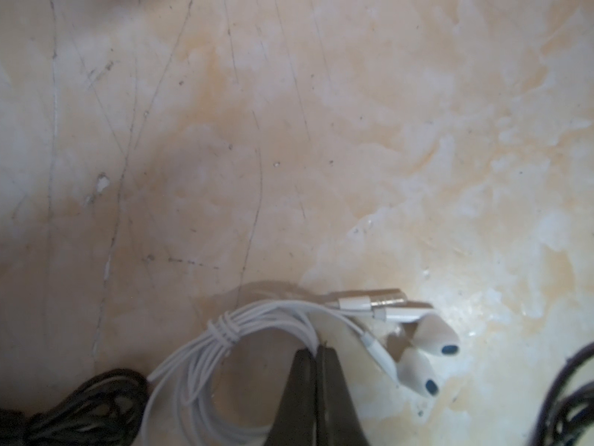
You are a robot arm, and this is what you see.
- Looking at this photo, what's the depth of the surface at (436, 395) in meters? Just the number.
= 0.097
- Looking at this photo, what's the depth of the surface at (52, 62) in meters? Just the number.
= 0.113
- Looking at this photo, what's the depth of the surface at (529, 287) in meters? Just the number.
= 0.096
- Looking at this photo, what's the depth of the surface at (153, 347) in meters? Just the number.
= 0.105
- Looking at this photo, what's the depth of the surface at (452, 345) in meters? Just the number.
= 0.091
